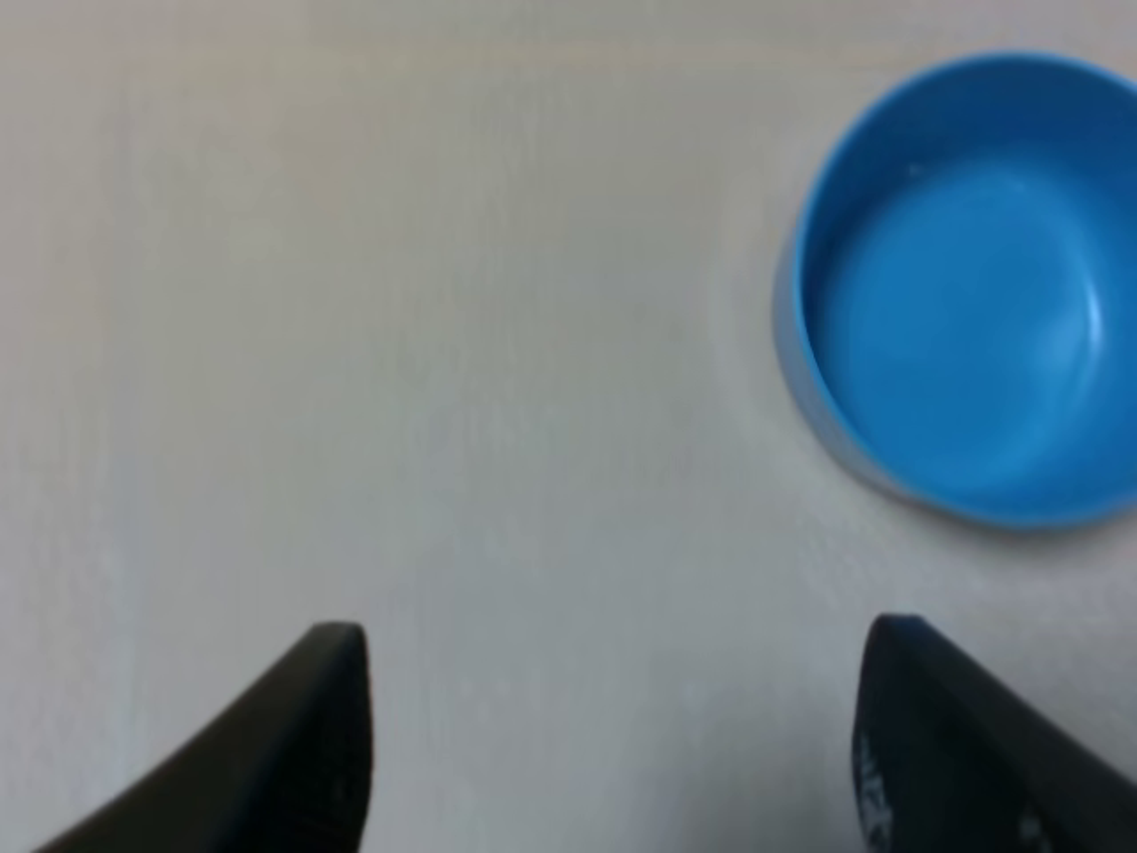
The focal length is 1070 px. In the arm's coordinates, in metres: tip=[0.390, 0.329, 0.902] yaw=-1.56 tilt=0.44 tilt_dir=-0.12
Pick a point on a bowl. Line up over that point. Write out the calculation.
Bowl: pixel (969, 283)
Where the gripper would land: (550, 558)
Gap right in the image: about 0.120 m
Gap up in the image: about 0.077 m
Image right, in the arm's axes = (cos(yaw), sin(yaw)) = (cos(-1.56), sin(-1.56)) = (0.011, -1.000)
Image up, in the arm's axes = (-sin(yaw), cos(yaw)) = (1.000, 0.011)
Move = gap right * image right + gap up * image up = 0.120 * (0.011, -1.000) + 0.077 * (1.000, 0.011) = (0.078, -0.119) m
New position = tip + move = (0.390, 0.329) + (0.078, -0.119) = (0.468, 0.210) m
Length of the move = sqrt(0.078^2 + (-0.119)^2) = 0.142 m
Lined up to begin with (within 0.02 m)? 0.142 >= 0.02, so no
